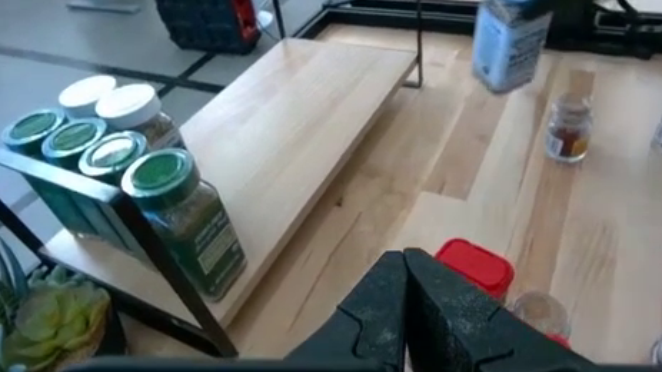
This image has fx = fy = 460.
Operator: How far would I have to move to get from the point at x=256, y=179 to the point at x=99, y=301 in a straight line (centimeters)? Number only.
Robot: 16.6
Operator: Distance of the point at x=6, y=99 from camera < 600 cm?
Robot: Yes
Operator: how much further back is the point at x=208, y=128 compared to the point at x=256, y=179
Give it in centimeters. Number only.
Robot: 7.7
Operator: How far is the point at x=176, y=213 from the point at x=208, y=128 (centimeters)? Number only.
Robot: 24.2
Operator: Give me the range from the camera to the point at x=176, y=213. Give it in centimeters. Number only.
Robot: 28.7
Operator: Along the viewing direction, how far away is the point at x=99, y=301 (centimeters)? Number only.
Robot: 32.4
